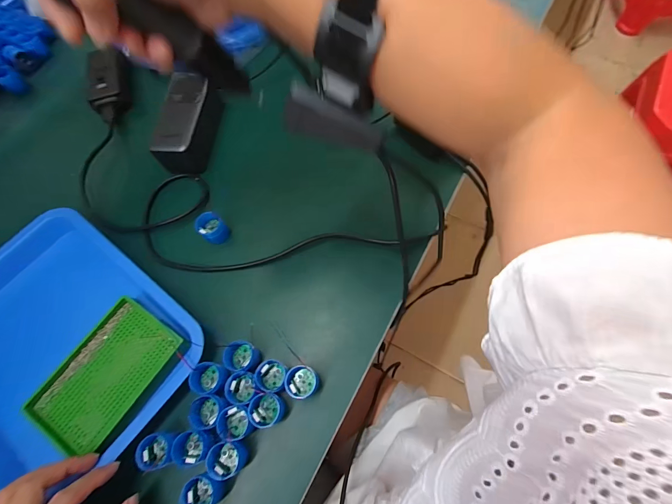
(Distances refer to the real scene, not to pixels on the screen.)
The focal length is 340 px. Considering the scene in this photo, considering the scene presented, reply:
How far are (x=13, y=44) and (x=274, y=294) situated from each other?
64.6 cm

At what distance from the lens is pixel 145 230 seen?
0.440 metres

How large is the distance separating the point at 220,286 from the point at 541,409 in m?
0.331

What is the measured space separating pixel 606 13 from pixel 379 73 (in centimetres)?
220.5

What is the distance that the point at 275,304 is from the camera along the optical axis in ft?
1.306

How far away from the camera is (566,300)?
12.7cm

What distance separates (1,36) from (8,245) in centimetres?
44.1

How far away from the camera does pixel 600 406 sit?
11.3 cm

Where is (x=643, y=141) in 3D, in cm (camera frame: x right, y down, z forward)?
(14.2, -5.1, 15.2)

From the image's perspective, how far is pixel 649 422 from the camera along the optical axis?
10.2cm

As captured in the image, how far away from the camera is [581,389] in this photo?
0.120 m

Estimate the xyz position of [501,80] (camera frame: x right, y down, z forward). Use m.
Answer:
(0.082, -0.084, 0.165)

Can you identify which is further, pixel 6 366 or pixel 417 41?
pixel 6 366

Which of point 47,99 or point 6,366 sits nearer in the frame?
point 6,366

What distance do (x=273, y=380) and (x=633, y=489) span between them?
296mm

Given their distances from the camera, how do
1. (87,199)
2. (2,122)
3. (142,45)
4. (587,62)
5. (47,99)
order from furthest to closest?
(587,62)
(47,99)
(2,122)
(87,199)
(142,45)

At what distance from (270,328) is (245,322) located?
1.10 inches

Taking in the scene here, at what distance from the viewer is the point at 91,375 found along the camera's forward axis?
36.2cm

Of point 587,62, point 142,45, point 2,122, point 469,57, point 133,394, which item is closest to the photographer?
point 469,57

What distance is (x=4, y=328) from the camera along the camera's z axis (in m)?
0.446

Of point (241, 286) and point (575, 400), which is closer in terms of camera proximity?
point (575, 400)

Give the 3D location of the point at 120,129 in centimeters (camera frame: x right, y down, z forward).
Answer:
(-30.9, -17.6, 50.5)

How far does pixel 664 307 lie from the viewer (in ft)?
0.354
